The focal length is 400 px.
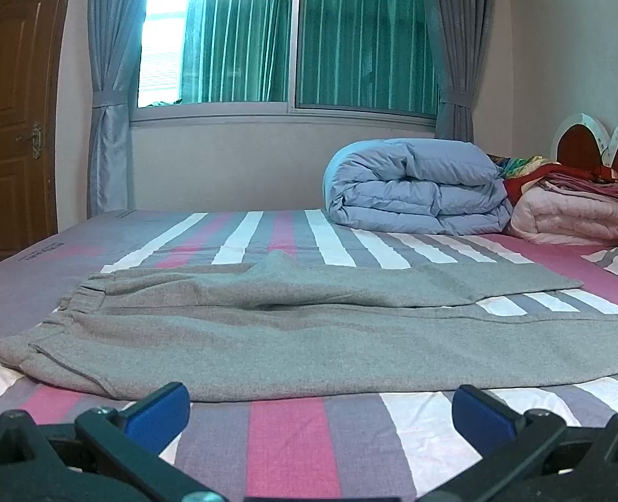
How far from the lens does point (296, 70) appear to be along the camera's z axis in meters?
1.90

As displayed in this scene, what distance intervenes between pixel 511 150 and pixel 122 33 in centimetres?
211.3

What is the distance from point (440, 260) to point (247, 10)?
177.6 cm

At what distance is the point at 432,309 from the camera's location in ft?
1.66

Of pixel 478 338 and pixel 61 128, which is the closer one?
pixel 478 338

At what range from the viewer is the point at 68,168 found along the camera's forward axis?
5.772 ft

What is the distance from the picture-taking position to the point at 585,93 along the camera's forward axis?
138.7 cm

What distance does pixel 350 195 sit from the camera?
1101 millimetres

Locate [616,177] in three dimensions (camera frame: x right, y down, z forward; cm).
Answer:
(110.7, -30.2, 114.1)

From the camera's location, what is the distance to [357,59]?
6.405ft

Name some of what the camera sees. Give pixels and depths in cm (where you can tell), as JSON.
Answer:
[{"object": "striped bed", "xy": [290, 428], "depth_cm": 26.5}, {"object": "grey pants", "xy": [311, 342], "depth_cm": 40.7}, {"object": "curtained window", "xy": [290, 33]}, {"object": "brown door", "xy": [3, 104], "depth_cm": 160.6}, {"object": "rolled blue duvet", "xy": [414, 190], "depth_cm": 111.2}]

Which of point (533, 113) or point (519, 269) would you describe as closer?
point (519, 269)

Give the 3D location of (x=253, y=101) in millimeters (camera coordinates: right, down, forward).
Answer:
(-279, -751, 1916)

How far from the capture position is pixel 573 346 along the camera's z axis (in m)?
0.40

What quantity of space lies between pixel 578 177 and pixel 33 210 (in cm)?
238.0

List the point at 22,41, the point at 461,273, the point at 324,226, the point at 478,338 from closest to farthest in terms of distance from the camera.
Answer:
the point at 478,338, the point at 461,273, the point at 324,226, the point at 22,41

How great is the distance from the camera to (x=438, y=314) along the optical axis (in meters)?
0.49

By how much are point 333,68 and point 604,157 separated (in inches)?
53.50
